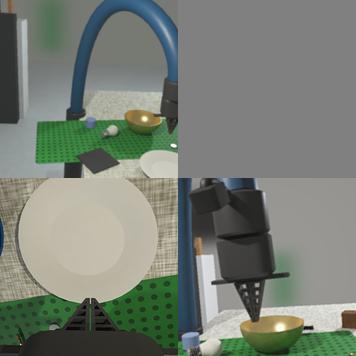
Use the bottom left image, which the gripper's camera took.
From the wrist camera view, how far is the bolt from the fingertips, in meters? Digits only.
0.250
